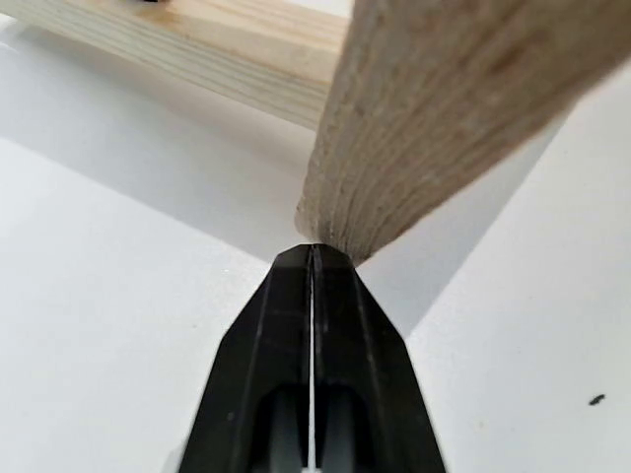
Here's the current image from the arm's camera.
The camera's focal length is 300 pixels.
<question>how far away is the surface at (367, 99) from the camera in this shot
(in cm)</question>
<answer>around 6.1 centimetres</answer>
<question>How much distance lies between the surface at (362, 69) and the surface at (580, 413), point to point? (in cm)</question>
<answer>around 12.9 centimetres</answer>
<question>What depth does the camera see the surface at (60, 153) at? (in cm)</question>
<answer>around 13.4 centimetres</answer>
